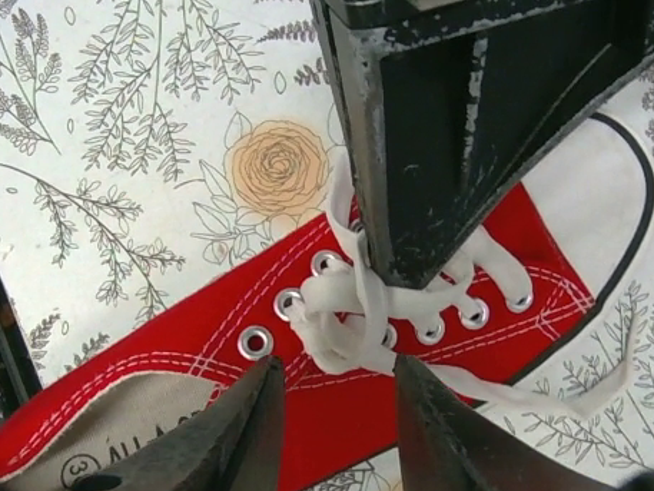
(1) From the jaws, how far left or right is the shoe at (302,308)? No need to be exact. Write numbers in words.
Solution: ten millimetres left
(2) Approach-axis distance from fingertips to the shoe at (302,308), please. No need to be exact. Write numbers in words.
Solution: twenty-seven millimetres
